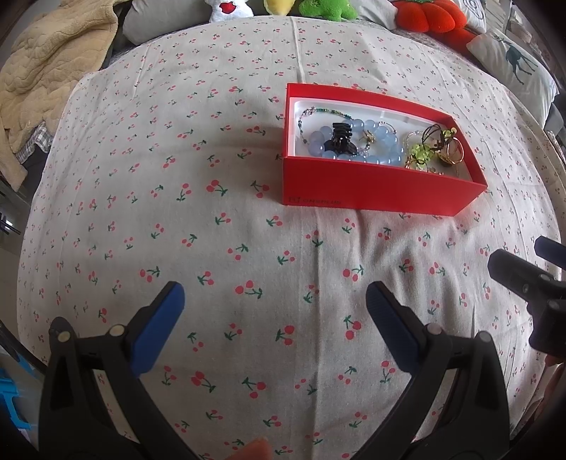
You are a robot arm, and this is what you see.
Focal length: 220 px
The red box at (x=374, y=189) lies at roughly 0.142 m from the camera.
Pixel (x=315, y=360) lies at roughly 0.120 m from the camera.
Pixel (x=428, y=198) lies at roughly 0.142 m from the camera.
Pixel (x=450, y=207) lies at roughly 0.149 m from the camera.
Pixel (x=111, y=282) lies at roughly 0.145 m from the camera.
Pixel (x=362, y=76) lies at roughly 0.243 m from the camera.
